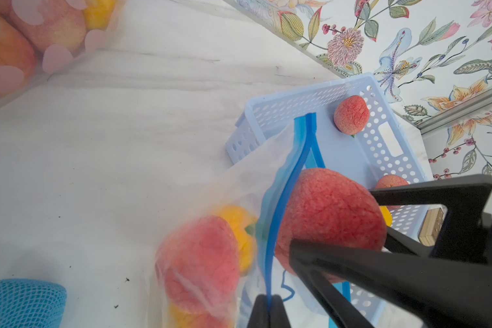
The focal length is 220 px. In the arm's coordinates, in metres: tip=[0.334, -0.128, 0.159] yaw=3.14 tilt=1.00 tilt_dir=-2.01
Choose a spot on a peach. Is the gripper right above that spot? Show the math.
Peach: pixel (43, 16)
Where the gripper would land: (183, 294)
Error right in the picture ≈ -0.143 m
Error up in the picture ≈ 0.186 m
Picture right, in the arm's axes = (cos(yaw), sin(yaw)) = (cos(3.14), sin(3.14)) = (-1.000, 0.002)
Picture up, in the arm's axes = (-sin(yaw), cos(yaw)) = (-0.002, -1.000)
Move = error right × picture right + error up × picture up = -0.143 × (-1.000, 0.002) + 0.186 × (-0.002, -1.000) = (0.143, -0.186) m
Goal = tip + move = (0.334, -0.128) + (0.143, -0.186) = (0.477, -0.314) m
Distance to move = √(0.143² + (-0.186)²) = 0.235 m
Lined up (within 0.02 m)? 0.235 ≥ 0.02, so no
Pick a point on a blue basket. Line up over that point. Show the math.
Blue basket: pixel (10, 321)
Where the gripper would land: (183, 294)
Error right in the picture ≈ -0.103 m
Error up in the picture ≈ -0.009 m
Picture right, in the arm's axes = (cos(yaw), sin(yaw)) = (cos(3.14), sin(3.14)) = (-1.000, 0.002)
Picture up, in the arm's axes = (-sin(yaw), cos(yaw)) = (-0.002, -1.000)
Move = error right × picture right + error up × picture up = -0.103 × (-1.000, 0.002) + (-0.009) × (-0.002, -1.000) = (0.103, 0.009) m
Goal = tip + move = (0.334, -0.128) + (0.103, 0.009) = (0.437, -0.119) m
Distance to move = √(0.103² + 0.009²) = 0.103 m
Lined up before moving (within 0.02 m)? 0.103 ≥ 0.02, so no
